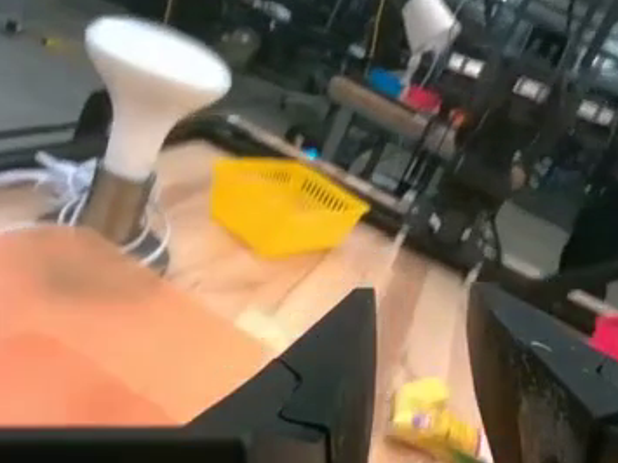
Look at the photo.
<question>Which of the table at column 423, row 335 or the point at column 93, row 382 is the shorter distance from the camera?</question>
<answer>point at column 93, row 382</answer>
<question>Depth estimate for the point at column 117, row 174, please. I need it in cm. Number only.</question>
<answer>40.3</answer>
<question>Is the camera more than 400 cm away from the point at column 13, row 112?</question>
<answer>No.</answer>
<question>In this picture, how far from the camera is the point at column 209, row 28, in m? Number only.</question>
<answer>4.408</answer>
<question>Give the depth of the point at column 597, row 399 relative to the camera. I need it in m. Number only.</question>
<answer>0.060</answer>
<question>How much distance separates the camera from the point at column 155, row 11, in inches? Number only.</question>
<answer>176.9</answer>
